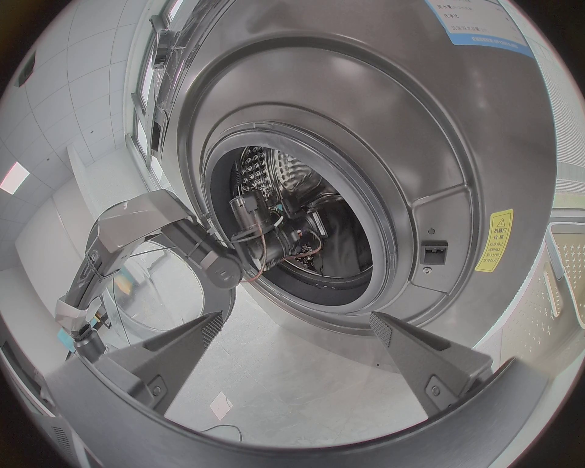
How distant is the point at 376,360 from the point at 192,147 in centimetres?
58.7

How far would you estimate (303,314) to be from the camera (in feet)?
1.14

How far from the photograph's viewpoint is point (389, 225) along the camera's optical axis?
0.11 m

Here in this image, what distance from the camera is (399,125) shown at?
0.07 meters

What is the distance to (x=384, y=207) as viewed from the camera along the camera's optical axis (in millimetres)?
108

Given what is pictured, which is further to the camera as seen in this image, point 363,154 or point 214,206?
point 214,206

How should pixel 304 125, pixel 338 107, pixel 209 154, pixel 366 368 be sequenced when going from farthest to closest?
pixel 366 368 → pixel 209 154 → pixel 304 125 → pixel 338 107

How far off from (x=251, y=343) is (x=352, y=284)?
0.58m

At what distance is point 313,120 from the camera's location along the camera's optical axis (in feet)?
0.32

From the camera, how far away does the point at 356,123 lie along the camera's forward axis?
0.08 metres

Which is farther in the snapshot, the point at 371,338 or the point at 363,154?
the point at 371,338

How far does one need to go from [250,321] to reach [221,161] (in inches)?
29.42

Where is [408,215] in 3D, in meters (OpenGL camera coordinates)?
(0.085, 0.013, -0.100)

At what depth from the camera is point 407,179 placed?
86 millimetres

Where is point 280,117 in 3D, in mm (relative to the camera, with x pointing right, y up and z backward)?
(-10, 93, -109)

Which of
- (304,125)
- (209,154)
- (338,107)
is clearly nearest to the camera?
(338,107)

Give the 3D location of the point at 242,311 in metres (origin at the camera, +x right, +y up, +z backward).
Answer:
(-0.273, -0.420, -0.787)

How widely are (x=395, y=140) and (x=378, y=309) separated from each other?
196mm

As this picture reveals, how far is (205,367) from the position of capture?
53.7 cm

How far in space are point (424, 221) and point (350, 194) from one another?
59 mm

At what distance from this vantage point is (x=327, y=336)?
0.36 meters

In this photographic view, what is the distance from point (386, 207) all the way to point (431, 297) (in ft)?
0.36

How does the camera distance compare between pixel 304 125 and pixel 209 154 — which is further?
pixel 209 154
